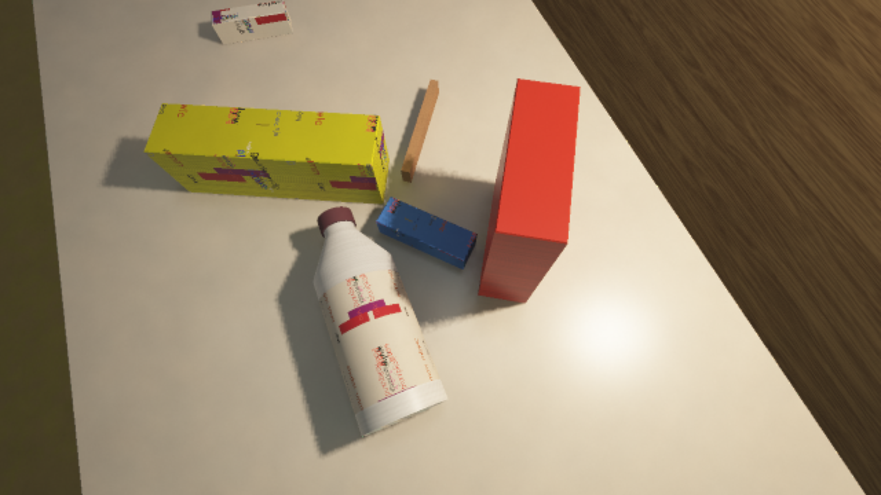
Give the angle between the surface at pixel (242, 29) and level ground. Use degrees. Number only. 90
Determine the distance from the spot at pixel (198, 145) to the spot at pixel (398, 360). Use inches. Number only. 9.4
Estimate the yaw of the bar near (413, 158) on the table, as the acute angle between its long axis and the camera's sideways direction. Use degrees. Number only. 76
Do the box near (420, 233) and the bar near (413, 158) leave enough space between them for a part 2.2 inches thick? No
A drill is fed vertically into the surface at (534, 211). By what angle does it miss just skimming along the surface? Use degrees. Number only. 90
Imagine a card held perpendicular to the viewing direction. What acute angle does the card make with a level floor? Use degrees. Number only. 21
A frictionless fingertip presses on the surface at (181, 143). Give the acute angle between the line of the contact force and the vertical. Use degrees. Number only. 0
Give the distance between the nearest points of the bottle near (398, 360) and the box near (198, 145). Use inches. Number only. 0.9
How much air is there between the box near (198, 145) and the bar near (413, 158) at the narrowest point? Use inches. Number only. 0.6
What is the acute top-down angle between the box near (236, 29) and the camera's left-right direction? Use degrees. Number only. 12
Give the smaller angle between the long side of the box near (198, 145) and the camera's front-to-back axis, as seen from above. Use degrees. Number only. 84
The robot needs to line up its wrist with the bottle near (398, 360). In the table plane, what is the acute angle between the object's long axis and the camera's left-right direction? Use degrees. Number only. 68
